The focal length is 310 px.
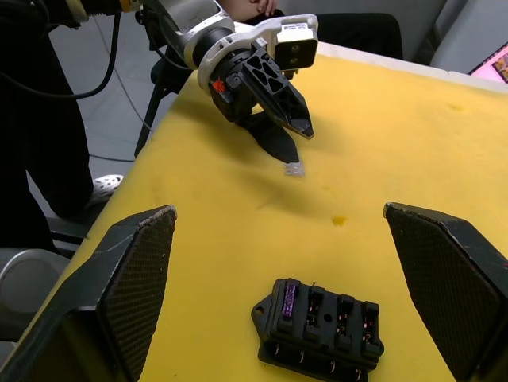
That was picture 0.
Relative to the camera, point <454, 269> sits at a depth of 6.9cm.
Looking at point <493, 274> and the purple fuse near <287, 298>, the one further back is the purple fuse near <287, 298>.
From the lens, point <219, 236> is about 22.9cm away.
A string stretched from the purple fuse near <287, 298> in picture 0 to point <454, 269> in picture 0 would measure 11.2cm.
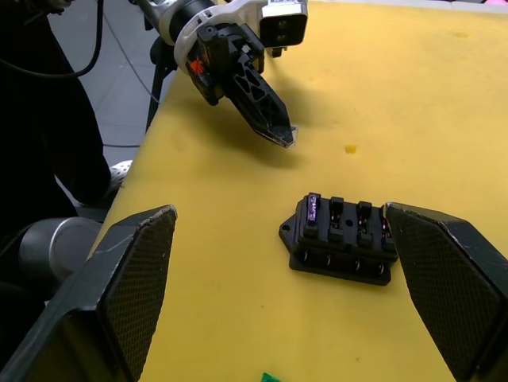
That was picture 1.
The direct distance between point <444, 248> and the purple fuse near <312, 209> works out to 11.5cm.
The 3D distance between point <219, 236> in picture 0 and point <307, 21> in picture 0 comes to 21.2cm.
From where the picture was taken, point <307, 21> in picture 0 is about 28.9cm away.
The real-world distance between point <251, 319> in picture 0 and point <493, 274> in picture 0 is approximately 15.5cm.
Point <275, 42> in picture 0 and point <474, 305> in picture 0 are 27.3cm apart.
